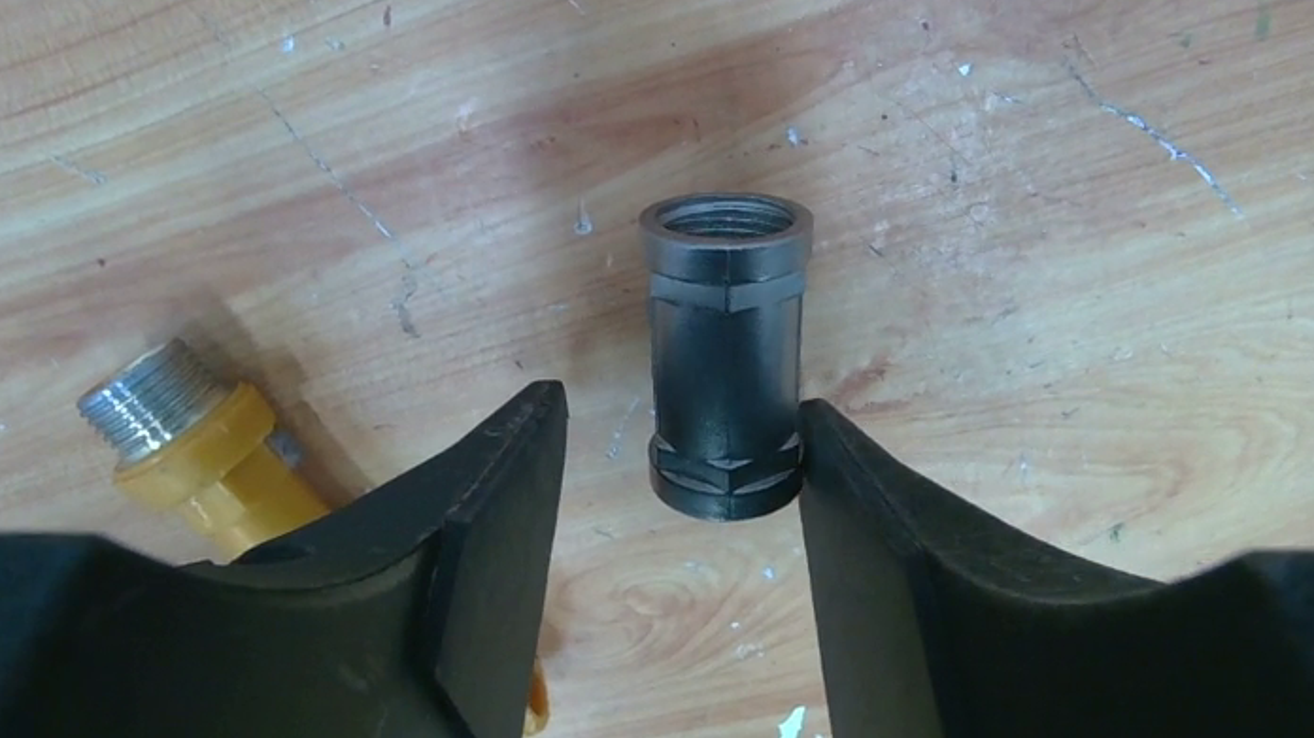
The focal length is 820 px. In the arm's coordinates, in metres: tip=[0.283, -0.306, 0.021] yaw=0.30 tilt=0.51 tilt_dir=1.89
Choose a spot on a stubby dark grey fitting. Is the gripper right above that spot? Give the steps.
Stubby dark grey fitting: at (727, 352)
Spot straight below the gripper: (679, 413)
Error right in the picture ~ 0.008 m
Error up in the picture ~ 0.023 m
Picture right, in the arm's axes = (cos(yaw), sin(yaw)) = (cos(0.30), sin(0.30)) = (0.955, 0.296)
Picture up, in the arm's axes = (-sin(yaw), cos(yaw)) = (-0.296, 0.955)
Move = error right * picture right + error up * picture up = 0.008 * (0.955, 0.296) + 0.023 * (-0.296, 0.955) = (0.001, 0.024) m
Goal = tip + move = (0.283, -0.306) + (0.001, 0.024) = (0.284, -0.282) m
Length of the move = sqrt(0.001**2 + 0.024**2) = 0.024 m
Lined up (within 0.02 m)? 0.024 >= 0.02, so no
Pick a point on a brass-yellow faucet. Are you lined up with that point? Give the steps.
Brass-yellow faucet: at (189, 427)
Spot straight below the gripper: (679, 413)
Error right in the picture ~ -0.084 m
Error up in the picture ~ 0.001 m
Picture right, in the arm's axes = (cos(yaw), sin(yaw)) = (cos(0.30), sin(0.30)) = (0.955, 0.296)
Picture up, in the arm's axes = (-sin(yaw), cos(yaw)) = (-0.296, 0.955)
Move = error right * picture right + error up * picture up = -0.084 * (0.955, 0.296) + 0.001 * (-0.296, 0.955) = (-0.081, -0.024) m
Goal = tip + move = (0.283, -0.306) + (-0.081, -0.024) = (0.202, -0.330) m
Length of the move = sqrt((-0.081)**2 + (-0.024)**2) = 0.084 m
Lined up (within 0.02 m)? 0.084 >= 0.02, so no
